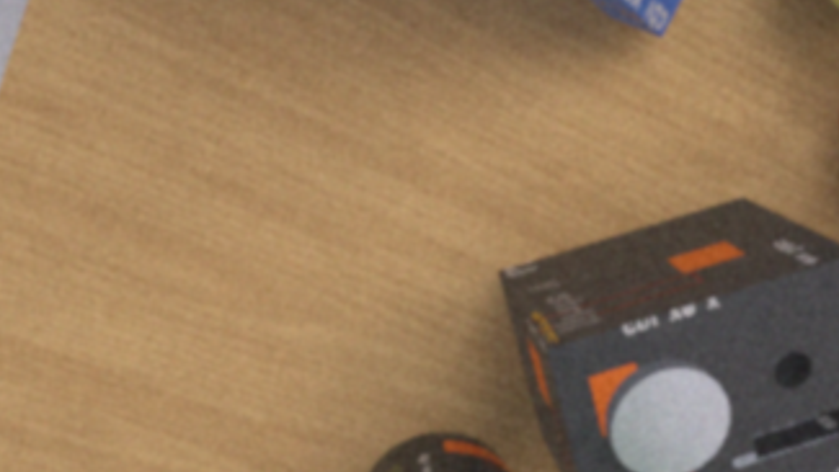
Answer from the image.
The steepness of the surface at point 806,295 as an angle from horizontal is 0°.
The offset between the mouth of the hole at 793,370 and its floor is 8 mm.
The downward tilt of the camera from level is 74°.
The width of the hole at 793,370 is 12 mm.
